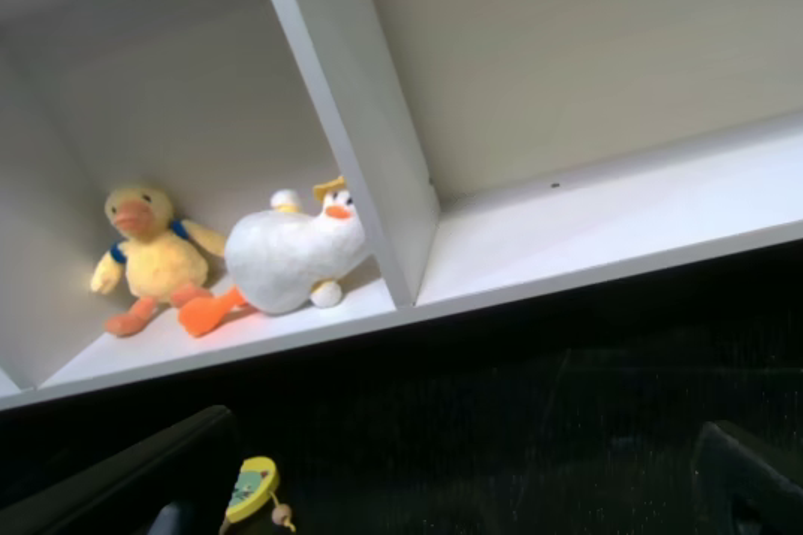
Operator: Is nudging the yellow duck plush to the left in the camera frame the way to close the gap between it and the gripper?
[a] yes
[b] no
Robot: [b]
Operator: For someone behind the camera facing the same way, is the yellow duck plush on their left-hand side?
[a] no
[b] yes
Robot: [b]
